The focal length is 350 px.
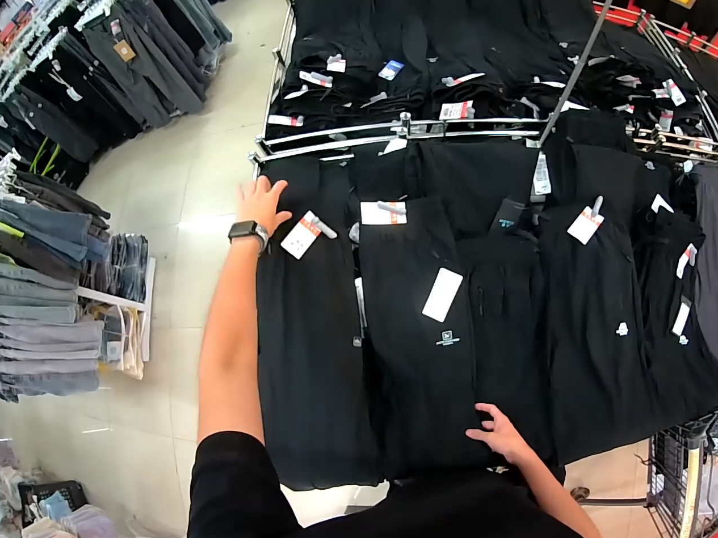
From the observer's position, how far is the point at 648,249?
622 mm

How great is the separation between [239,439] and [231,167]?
198.1cm

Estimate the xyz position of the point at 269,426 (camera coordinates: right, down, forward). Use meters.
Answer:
(-0.182, 0.304, 0.620)

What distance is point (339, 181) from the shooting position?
795 mm

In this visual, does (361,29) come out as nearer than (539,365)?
No

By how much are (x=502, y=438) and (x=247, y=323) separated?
1.549 feet

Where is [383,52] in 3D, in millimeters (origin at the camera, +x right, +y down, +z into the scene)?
(61, -715, 989)

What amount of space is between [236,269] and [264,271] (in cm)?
20.5

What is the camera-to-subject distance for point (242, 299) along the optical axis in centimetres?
44.0

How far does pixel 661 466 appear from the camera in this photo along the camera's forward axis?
690 mm

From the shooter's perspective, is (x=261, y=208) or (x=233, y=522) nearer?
(x=233, y=522)

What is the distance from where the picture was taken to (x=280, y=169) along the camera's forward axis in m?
0.834

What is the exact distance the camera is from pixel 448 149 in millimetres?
706

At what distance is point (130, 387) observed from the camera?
6.065ft

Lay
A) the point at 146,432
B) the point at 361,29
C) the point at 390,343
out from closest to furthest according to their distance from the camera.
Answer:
1. the point at 390,343
2. the point at 361,29
3. the point at 146,432

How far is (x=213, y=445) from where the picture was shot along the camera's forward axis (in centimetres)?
26.9

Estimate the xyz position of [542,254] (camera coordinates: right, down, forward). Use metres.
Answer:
(0.369, -0.034, 0.638)

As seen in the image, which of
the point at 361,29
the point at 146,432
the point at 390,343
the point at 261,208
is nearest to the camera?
the point at 261,208

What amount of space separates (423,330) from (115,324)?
6.182 feet

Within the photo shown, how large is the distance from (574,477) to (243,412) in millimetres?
1831

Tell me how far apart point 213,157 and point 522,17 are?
1913 millimetres

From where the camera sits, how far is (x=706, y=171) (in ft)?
1.874

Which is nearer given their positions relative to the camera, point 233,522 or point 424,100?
point 233,522
